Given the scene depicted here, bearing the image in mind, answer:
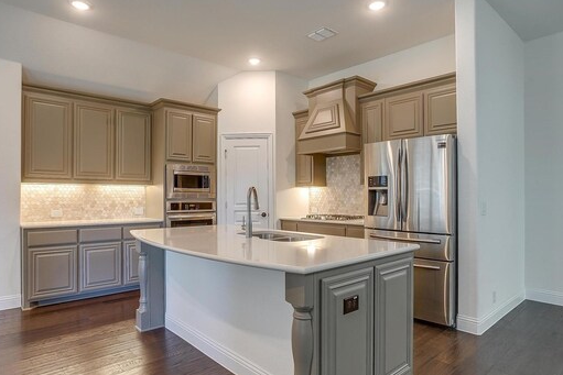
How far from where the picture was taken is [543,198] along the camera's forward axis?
421 cm

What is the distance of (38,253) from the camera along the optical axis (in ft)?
12.8

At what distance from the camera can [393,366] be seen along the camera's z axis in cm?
216

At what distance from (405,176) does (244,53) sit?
8.68 feet

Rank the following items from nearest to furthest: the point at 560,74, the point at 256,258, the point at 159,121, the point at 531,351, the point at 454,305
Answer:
the point at 256,258 → the point at 531,351 → the point at 454,305 → the point at 560,74 → the point at 159,121

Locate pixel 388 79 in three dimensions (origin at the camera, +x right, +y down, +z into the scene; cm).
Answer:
(142, -143, 490)

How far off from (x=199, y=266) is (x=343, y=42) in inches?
126

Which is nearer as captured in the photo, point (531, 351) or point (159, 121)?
point (531, 351)

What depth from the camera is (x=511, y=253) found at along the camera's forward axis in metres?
3.98

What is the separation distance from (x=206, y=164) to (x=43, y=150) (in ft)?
6.83

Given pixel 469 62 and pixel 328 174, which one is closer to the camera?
pixel 469 62

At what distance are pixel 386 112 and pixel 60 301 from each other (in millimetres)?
4501

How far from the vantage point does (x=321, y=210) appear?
5.61 metres

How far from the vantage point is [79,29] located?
401 cm

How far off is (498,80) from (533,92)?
91 centimetres

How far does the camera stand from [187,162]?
17.0ft

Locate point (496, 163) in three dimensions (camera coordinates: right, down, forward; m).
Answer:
(2.14, -0.23, 3.66)

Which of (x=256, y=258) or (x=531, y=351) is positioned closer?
(x=256, y=258)

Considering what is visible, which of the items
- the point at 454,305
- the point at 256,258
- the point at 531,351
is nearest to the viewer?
the point at 256,258

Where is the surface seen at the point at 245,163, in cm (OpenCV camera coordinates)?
(-56, -36, 540)

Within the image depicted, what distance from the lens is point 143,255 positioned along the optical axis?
327 cm

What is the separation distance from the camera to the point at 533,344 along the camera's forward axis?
2.97 metres

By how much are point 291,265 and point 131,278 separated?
3645 mm
